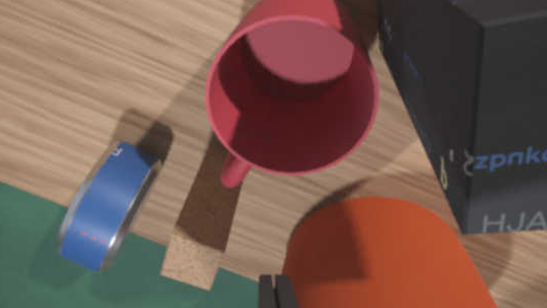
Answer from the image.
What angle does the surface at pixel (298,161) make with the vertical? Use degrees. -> Around 0 deg.
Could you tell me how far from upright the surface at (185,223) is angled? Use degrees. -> Around 0 deg.
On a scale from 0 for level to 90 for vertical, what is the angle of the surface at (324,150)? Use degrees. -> Around 90 deg.
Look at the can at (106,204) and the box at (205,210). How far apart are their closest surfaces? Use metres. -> Around 0.024 m.
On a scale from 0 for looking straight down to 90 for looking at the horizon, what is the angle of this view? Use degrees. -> Around 32 deg.
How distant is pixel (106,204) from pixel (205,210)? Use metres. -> Around 0.057 m.
